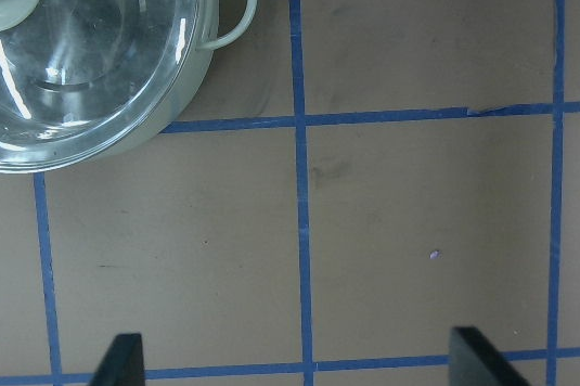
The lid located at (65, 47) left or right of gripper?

left

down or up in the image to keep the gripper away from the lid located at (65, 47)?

down

